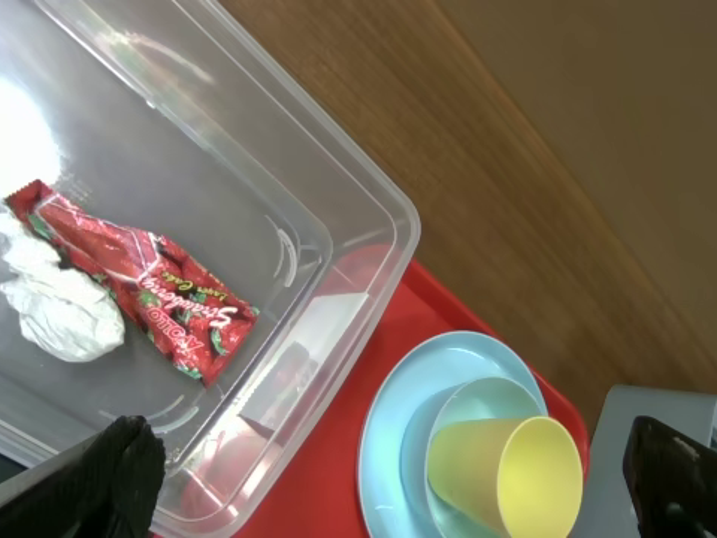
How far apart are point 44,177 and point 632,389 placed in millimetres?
513

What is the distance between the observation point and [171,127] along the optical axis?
0.307m

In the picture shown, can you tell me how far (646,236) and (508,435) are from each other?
36.2cm

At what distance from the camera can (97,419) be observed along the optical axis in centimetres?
26.3

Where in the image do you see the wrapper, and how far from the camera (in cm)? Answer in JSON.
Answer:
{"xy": [139, 284], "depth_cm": 27.1}

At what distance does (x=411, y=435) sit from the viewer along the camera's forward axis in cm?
33.8

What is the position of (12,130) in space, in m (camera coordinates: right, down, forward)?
(-0.182, -0.073, 0.268)

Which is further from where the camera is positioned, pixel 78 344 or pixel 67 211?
pixel 67 211

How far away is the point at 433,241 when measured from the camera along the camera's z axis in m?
0.400

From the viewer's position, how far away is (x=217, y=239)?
0.309 metres

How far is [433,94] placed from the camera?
431mm

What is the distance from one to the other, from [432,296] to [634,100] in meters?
0.264

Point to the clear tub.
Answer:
(333, 224)

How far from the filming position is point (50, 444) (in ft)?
0.825

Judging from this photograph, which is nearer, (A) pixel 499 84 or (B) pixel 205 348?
(B) pixel 205 348

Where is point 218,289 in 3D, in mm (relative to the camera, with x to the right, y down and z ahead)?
(-82, 12, 293)

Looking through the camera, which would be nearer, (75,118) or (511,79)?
(75,118)

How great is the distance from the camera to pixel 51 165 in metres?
0.273

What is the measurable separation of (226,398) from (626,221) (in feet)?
1.504
